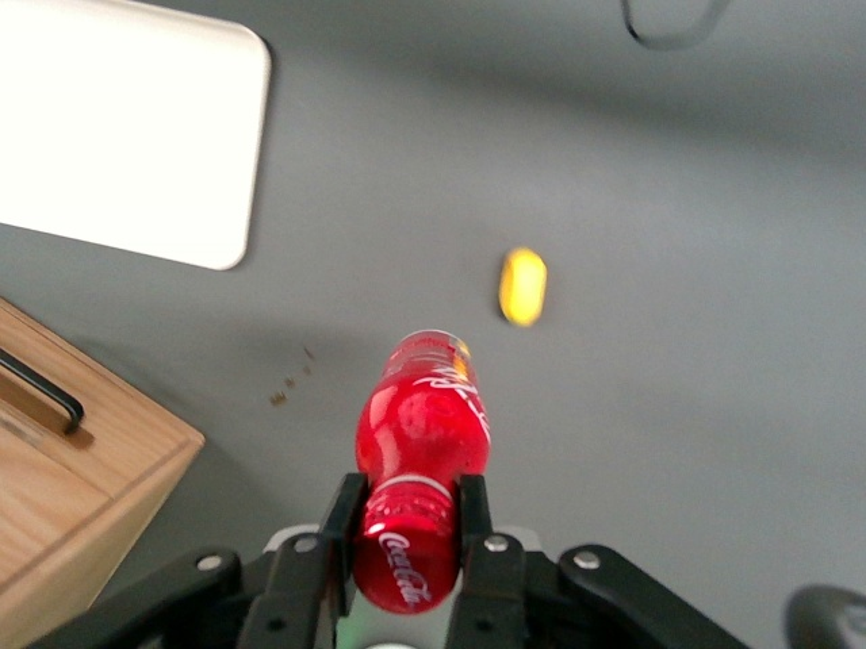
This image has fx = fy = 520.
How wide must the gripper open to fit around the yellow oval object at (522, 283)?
5.2 cm
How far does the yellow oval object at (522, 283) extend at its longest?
8.6 cm
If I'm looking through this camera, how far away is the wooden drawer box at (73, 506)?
47.0 cm
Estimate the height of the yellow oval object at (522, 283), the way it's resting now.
4.6 cm
